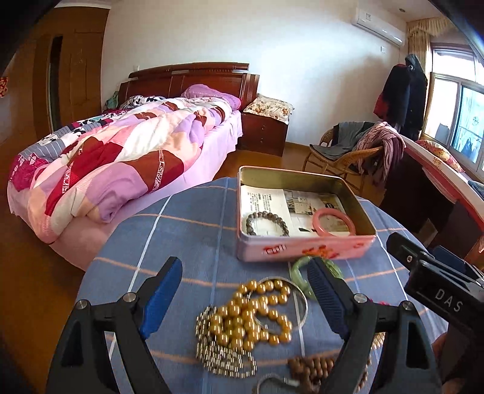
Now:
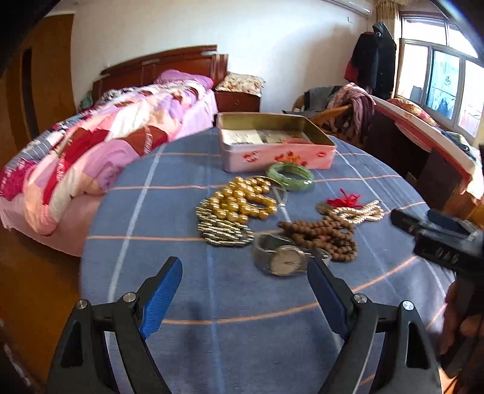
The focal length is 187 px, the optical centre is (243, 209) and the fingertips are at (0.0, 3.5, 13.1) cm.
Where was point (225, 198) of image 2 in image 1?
[230, 318]
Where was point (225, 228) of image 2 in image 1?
[225, 356]
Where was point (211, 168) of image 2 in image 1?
[220, 252]
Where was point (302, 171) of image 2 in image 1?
[333, 269]
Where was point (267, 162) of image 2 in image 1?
[291, 255]
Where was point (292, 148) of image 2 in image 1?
[325, 241]
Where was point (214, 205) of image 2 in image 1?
[216, 326]
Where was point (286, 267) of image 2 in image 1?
out of view
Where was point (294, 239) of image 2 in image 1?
[302, 382]
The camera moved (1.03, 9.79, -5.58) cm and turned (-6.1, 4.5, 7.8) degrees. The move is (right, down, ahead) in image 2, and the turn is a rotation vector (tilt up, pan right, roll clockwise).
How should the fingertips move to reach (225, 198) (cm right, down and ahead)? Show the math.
Same point in image 1: (230, 318)
Lens distortion: too large to triangulate
Estimated depth: about 21.7 cm
Right of the camera = (x - centre x) * depth / focal length = (225 - 243) * 21.7 / 187 = -2.1 cm
Down from the camera = (y - centre y) * depth / focal length = (198 - 209) * 21.7 / 187 = -1.3 cm
From the fingertips = (right, down, depth) - fingertips = (-2.1, -1.3, 21.7) - (0.0, 3.5, 13.1) = (-2.1, -4.8, 8.6) cm
Between the fingers? no
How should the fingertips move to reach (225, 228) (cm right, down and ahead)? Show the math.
Same point in image 1: (225, 356)
Lens distortion: too large to triangulate
Estimated depth: about 19.4 cm
Right of the camera = (x - centre x) * depth / focal length = (225 - 243) * 19.4 / 187 = -1.9 cm
Down from the camera = (y - centre y) * depth / focal length = (228 - 209) * 19.4 / 187 = 2.0 cm
From the fingertips = (right, down, depth) - fingertips = (-1.9, 2.0, 19.4) - (0.0, 3.5, 13.1) = (-1.9, -1.5, 6.3) cm
Between the fingers? no
